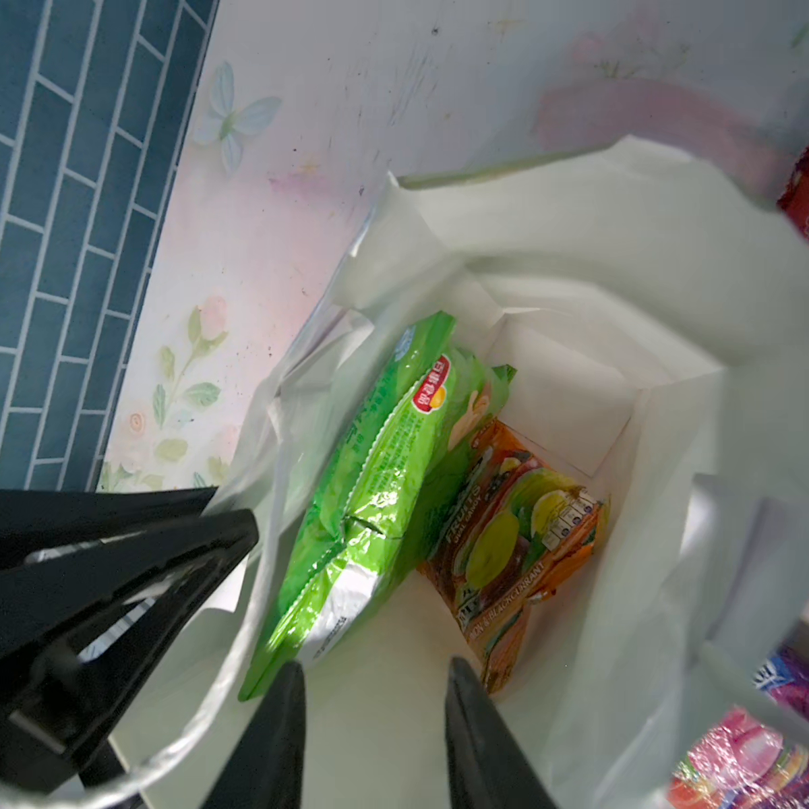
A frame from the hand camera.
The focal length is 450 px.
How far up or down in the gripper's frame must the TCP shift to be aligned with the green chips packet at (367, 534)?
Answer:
4 cm down
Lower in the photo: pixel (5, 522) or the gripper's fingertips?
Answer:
the gripper's fingertips
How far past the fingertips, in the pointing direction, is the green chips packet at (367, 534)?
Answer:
10 cm
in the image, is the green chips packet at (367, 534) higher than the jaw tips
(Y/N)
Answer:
Y
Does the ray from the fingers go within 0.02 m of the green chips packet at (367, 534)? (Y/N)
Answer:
N
